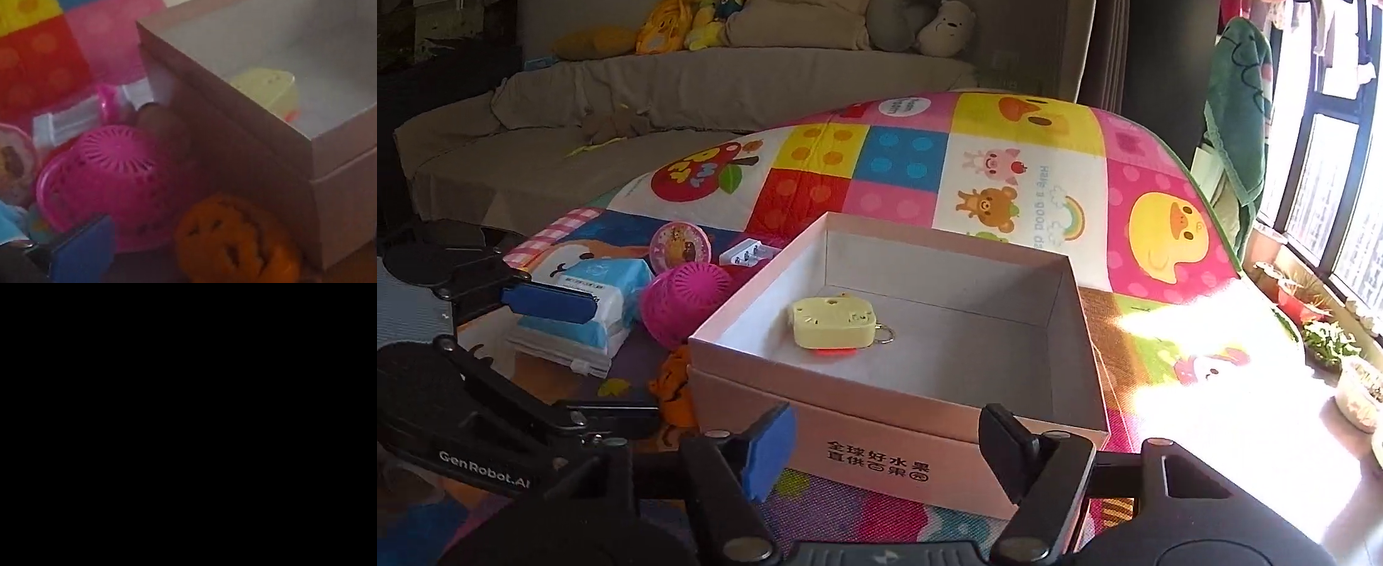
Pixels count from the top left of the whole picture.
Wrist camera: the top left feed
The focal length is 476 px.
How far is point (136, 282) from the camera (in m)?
0.21
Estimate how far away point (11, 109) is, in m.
0.38
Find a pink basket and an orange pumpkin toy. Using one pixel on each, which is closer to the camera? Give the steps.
Pink basket: at (114, 172), depth ≈ 20.7 cm
Orange pumpkin toy: at (236, 249), depth ≈ 18.5 cm
Comparison: 18.5 < 20.7
Answer: orange pumpkin toy
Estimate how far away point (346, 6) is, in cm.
40.2
